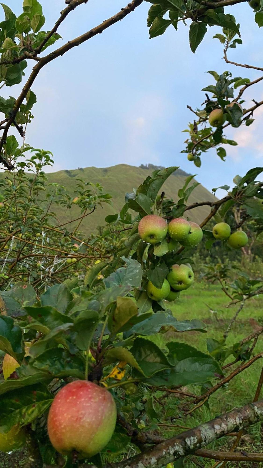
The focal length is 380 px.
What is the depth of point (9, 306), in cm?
48.0
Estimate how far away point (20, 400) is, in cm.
37.8
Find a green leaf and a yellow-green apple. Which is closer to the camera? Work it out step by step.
Green leaf: at (164, 325), depth ≈ 41.7 cm
Yellow-green apple: at (82, 419), depth ≈ 36.2 cm
Depths: 36.2 < 41.7
Closer to the camera: yellow-green apple
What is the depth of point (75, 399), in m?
0.362
